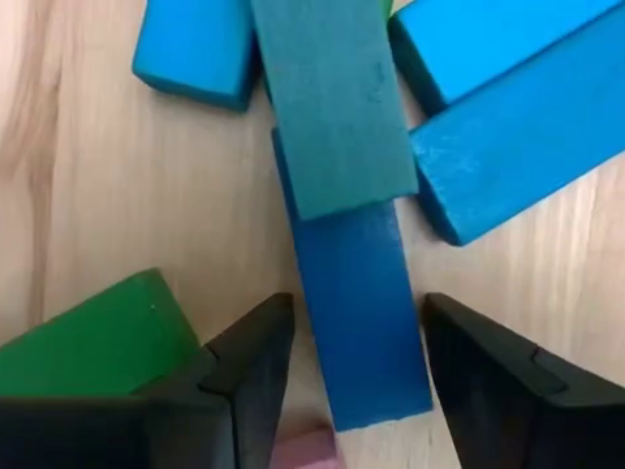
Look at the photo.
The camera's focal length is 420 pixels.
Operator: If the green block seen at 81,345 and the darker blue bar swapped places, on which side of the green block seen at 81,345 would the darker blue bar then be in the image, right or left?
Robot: left
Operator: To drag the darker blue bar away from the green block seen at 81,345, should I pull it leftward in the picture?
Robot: no
